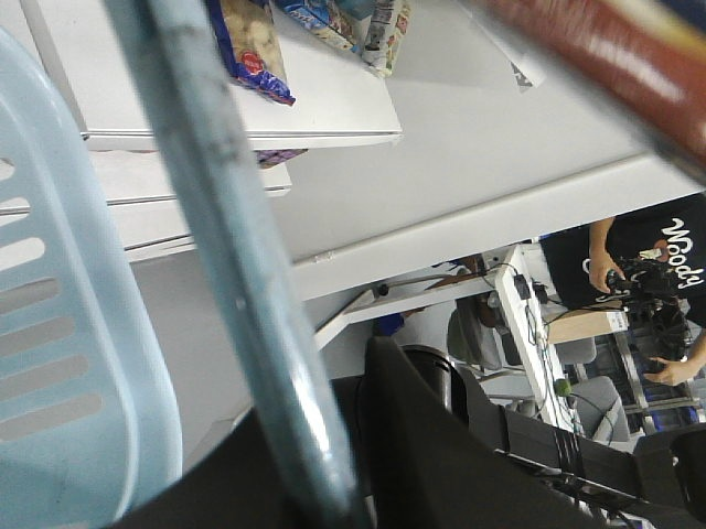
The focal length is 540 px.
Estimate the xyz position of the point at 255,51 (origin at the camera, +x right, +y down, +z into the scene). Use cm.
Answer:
(-10.3, -23.1, 66.6)

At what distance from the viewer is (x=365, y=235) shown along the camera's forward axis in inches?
47.53

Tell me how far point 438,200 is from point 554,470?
2.431 ft

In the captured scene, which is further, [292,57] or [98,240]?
[292,57]

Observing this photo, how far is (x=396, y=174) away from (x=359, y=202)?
4.11 inches

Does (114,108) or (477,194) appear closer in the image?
(114,108)

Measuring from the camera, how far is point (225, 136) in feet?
0.200

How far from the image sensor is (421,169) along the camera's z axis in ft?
3.651

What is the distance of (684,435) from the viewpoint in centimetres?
47.7

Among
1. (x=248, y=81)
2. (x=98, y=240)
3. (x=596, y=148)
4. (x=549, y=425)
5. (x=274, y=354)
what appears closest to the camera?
(x=274, y=354)

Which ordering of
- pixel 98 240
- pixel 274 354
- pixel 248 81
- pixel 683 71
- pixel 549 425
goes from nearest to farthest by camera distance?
pixel 274 354 < pixel 683 71 < pixel 98 240 < pixel 549 425 < pixel 248 81

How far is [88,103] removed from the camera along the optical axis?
1.513ft

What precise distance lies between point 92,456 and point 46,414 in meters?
0.031

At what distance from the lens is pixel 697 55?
11.7 cm

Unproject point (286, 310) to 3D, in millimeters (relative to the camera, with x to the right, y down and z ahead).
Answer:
(-6, 8, 65)

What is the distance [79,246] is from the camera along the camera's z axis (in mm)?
225

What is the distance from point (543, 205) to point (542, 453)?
71.8 cm

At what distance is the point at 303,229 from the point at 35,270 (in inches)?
39.73

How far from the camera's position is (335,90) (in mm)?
892

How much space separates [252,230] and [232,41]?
64.5cm

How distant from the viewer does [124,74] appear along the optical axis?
1.614 ft

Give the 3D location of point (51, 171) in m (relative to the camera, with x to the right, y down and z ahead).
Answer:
(-0.118, -0.028, 0.223)

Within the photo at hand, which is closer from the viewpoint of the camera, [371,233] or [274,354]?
[274,354]
